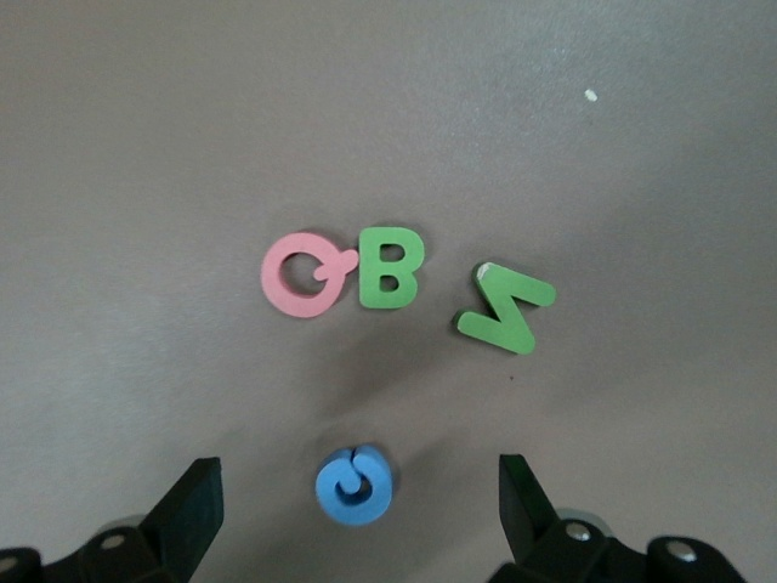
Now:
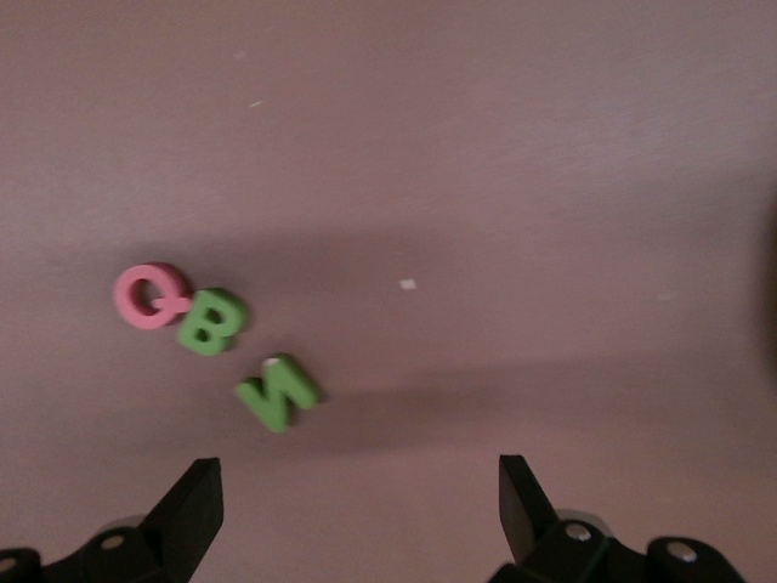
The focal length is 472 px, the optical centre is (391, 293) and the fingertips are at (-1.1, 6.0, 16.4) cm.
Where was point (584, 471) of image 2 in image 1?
out of view
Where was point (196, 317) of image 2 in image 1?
[371, 265]
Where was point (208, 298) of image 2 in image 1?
[373, 234]
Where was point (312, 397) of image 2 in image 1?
[552, 285]
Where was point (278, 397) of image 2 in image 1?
[512, 306]
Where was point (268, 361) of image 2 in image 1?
[479, 271]
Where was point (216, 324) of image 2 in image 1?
[399, 261]
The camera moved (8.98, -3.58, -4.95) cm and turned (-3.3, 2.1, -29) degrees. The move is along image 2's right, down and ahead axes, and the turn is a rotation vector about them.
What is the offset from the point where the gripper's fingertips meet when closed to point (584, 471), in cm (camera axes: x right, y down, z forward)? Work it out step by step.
In image 1: out of view, so can't triangulate
Depth: about 23.3 cm
Right of the camera = (x - centre x) * depth / focal length = (584 - 391) * 23.3 / 472 = 9.5 cm
Down from the camera = (y - centre y) * depth / focal length = (471 - 293) * 23.3 / 472 = 8.8 cm
Offset = (right, down, depth) - fingertips = (9.5, 8.8, 23.3) - (-1.1, 6.0, 16.4) = (10.6, 2.8, 6.9) cm
Would closing now pinch that exact spot? no
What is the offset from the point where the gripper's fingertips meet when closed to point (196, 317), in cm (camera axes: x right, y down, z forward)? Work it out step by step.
In image 1: (371, 265)
Lens distortion: small
With the camera's turn undone = (371, 265) rotated by (3.3, -2.1, 29) degrees = (377, 228)
Disparity in x = 377 - 196 = 181 px
Pixels from centre = 377 - 391 = -14 px
Depth = (focal length * move right - pixels from centre * move ahead) / disparity = (472 * 8.98 - (-14) * (-4.95)) / 181 = (4238.56 - 69.3) / 181 = 4169.26 / 181 = 23.0 cm
Right of the camera = (x - centre x) * depth / focal length = (196 - 391) * 23.0 / 472 = -9.5 cm
Down from the camera = (y - centre y) * depth / focal length = (317 - 293) * 23.0 / 472 = 1.2 cm
Offset = (right, down, depth) - fingertips = (-9.5, 1.2, 23.0) - (-1.1, 6.0, 16.4) = (-8.4, -4.8, 6.6) cm
Would closing now pinch that exact spot? no
